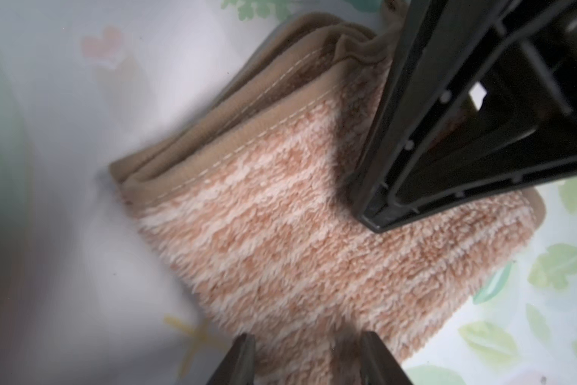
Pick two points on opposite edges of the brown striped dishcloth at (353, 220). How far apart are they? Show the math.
Real span ~ 13.0 cm
Edges: (239, 74), (438, 329)
Span in pixels = sqrt((438 - 239)**2 + (329 - 74)**2) = 323 px
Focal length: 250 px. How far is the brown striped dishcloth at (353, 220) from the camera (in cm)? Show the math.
Depth = focal length * real span / span in pixels = 250 * 13.0 / 323 = 10.1 cm
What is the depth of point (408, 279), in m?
0.11
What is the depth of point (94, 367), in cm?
9.5
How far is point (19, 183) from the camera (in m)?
0.09
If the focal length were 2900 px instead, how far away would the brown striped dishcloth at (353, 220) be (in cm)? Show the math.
Depth = focal length * real span / span in pixels = 2900 * 13.0 / 323 = 116.7 cm
